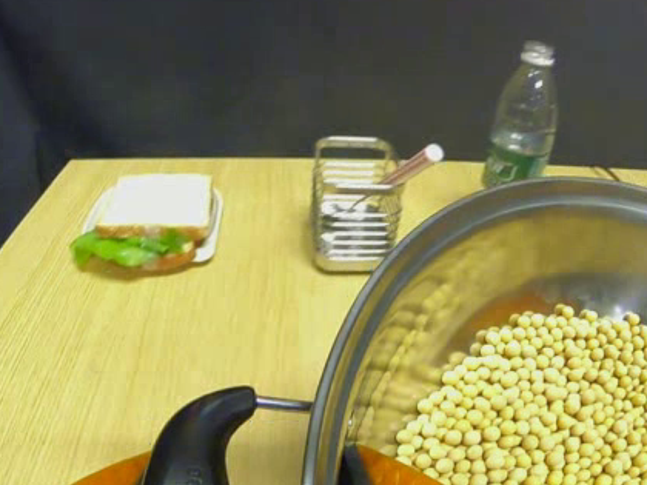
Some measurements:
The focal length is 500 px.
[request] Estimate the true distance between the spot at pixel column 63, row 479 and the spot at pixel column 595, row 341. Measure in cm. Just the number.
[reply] 28.7
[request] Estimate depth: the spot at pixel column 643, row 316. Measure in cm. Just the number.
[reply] 21.8
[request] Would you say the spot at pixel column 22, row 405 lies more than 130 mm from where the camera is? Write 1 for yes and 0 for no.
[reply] 1
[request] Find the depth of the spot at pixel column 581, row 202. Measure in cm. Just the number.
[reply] 19.5
